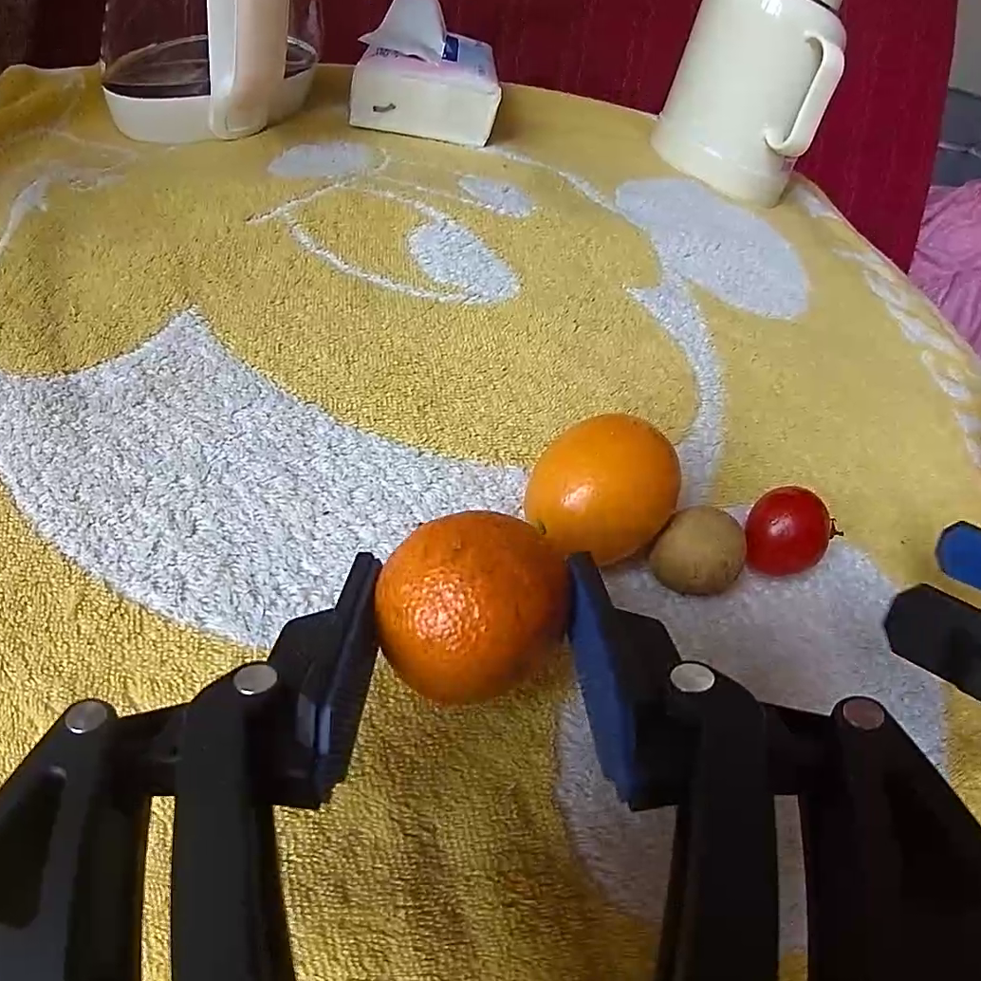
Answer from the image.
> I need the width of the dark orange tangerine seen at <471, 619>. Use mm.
36
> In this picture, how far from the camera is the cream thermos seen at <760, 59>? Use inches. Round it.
13
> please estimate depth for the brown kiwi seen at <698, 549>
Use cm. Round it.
14
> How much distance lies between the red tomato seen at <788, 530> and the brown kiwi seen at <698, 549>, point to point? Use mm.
34
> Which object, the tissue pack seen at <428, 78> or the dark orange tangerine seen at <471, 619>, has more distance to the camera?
tissue pack
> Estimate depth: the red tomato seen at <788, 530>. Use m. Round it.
0.15
